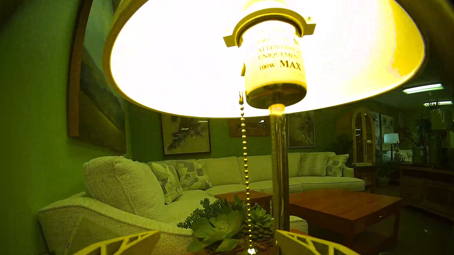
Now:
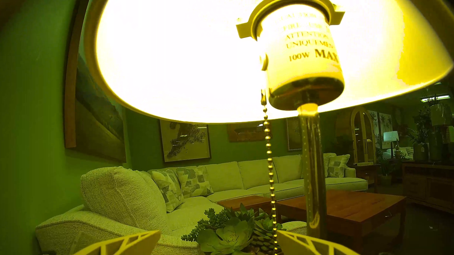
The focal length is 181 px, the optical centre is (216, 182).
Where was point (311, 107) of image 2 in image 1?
[279, 108]
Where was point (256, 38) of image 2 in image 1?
[239, 47]
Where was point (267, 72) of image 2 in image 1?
[244, 78]
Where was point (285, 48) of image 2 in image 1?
[257, 59]
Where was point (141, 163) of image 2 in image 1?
[142, 154]
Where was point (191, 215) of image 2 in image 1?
[189, 207]
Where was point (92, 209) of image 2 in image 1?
[93, 195]
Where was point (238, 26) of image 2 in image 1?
[224, 38]
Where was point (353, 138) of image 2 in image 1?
[353, 138]
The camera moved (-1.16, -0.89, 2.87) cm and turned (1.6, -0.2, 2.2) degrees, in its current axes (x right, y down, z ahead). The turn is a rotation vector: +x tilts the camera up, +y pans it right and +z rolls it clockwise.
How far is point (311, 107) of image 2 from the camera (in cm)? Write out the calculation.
In image 1: (279, 108)
Lens distortion: too large to triangulate
Depth by eye ≈ 9.9 cm
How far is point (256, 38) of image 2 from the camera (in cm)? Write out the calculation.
In image 1: (239, 47)
Lens distortion: too large to triangulate
Depth by eye ≈ 10.9 cm
